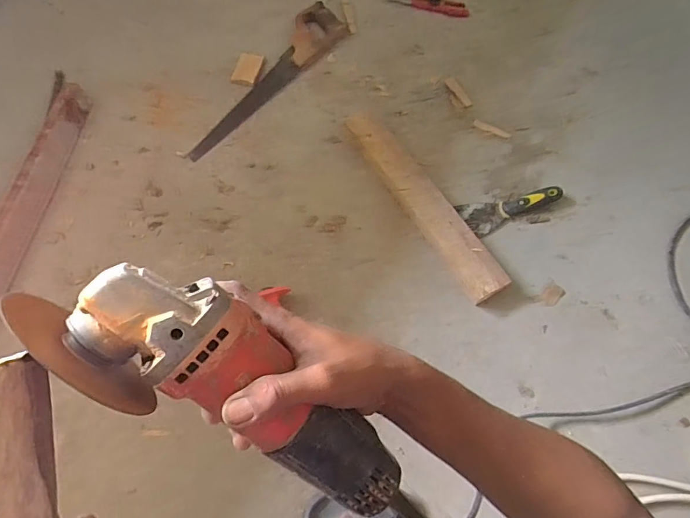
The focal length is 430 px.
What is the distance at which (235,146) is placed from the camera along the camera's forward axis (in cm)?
84.0

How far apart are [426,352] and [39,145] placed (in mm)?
779

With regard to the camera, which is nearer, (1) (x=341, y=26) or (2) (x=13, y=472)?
(2) (x=13, y=472)

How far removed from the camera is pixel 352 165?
31.03 inches

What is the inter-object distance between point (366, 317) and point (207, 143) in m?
0.463

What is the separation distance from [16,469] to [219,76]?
33.47 inches

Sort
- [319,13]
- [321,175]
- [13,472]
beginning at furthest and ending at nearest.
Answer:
[319,13], [321,175], [13,472]

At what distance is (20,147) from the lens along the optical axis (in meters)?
0.859

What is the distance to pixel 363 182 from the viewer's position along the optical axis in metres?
0.777

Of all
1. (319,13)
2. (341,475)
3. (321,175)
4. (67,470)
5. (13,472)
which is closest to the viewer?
(13,472)

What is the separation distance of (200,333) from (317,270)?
498mm

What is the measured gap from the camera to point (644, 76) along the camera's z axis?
83.1cm

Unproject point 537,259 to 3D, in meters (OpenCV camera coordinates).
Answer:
(0.315, 0.002, 0.717)

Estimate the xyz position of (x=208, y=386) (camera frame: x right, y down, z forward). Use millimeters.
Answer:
(-79, 73, 248)

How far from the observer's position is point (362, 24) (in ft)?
3.026

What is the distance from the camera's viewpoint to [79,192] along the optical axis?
0.816 m

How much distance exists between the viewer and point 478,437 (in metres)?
0.320

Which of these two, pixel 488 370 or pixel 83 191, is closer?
pixel 488 370

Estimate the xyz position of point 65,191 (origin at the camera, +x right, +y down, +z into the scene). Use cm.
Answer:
(-53.1, -12.8, 81.4)

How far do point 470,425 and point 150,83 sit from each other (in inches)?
35.97

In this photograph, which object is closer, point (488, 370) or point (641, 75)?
point (488, 370)

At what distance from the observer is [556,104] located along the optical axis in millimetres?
818

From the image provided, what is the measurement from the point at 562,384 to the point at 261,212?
0.569 metres
